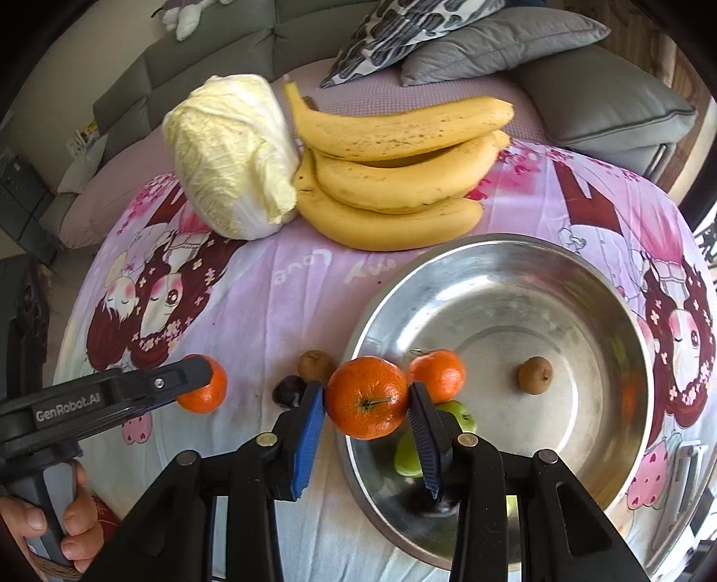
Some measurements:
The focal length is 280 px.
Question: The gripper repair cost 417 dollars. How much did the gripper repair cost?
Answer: The gripper repair cost 417 dollars.

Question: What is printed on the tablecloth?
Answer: Cartoon girls with long hair.

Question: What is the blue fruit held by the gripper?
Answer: The held fruit is orange, not blue.

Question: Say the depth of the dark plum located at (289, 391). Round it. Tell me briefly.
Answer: The distance from the camera to the dark plum located at (289, 391) is 18 cm.

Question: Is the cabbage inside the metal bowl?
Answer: No, it's outside the bowl.

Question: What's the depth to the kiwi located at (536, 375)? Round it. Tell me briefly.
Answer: Looking through the camera, the kiwi located at (536, 375) is about 15 cm away.

